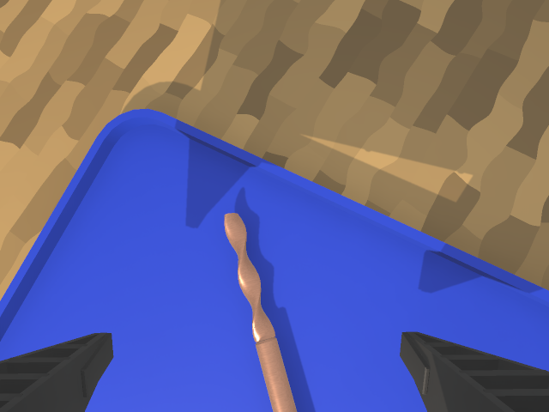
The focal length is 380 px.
At what distance from the camera does the tray located at [193, 309] appear?
[A] 0.281 m
[B] 0.533 m
[C] 0.148 m
C

Along the viewing direction, how far away is the spot at [529, 299]?
[A] 0.074 m
[B] 0.134 m
B

Now find how far the spot at [301, 156] is from the spot at [76, 75].
[A] 0.114 m
[B] 0.027 m
[C] 0.231 m
[D] 0.056 m
A

the depth at the spot at [301, 156]?
[A] 1.512 m
[B] 0.336 m
[C] 0.712 m
[D] 0.158 m
D

Give me the range from the camera to the spot at [165, 1].
[A] 0.089 m
[B] 0.044 m
[C] 0.181 m
[D] 0.368 m
C

the depth at the spot at [202, 193]?
[A] 0.345 m
[B] 0.157 m
B

Say which is more distant from the camera: the spot at [76, 75] or the spot at [286, 343].
[A] the spot at [286, 343]
[B] the spot at [76, 75]
B

In this picture, how far from the camera is the spot at [200, 79]?
[A] 0.171 m
[B] 0.086 m
[C] 0.044 m
A

